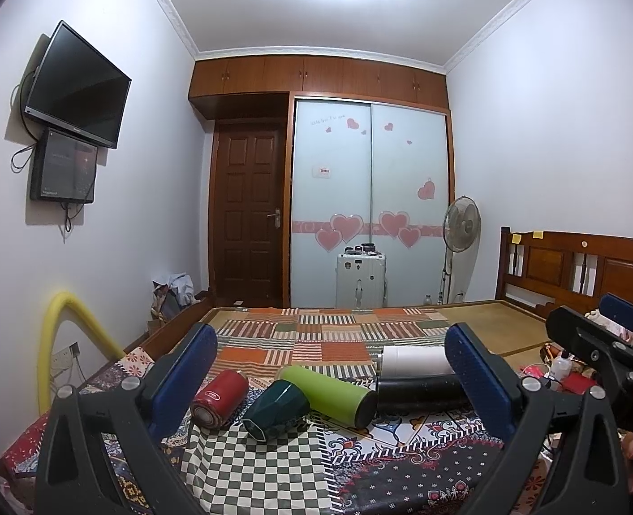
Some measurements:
### How much farther off is the surface at (291,327) than the white cup located at (414,360)? Round it.
84 centimeters

### Please tell me the depth of the dark green faceted cup located at (276,410) as seen from the camera. Round it.
33 centimeters

### Is the patchwork bed cover located at (264,464) more distant from the camera than 20 centimeters?
yes

### Which is the more distant of the lime green tumbler located at (329,394) and the surface at (206,99)?
the surface at (206,99)

### Which is closer: the surface at (274,19), the red cup located at (220,399)?
the red cup located at (220,399)

### In this picture, how far from the camera is the surface at (488,202)? Round it.
179 centimeters

### Determine whether the black flask located at (421,393) is located at a distance greater than 50 centimeters from the camera.
no

### Compute the depth of the surface at (201,220) in camera coordinates. Round it.
285 centimeters

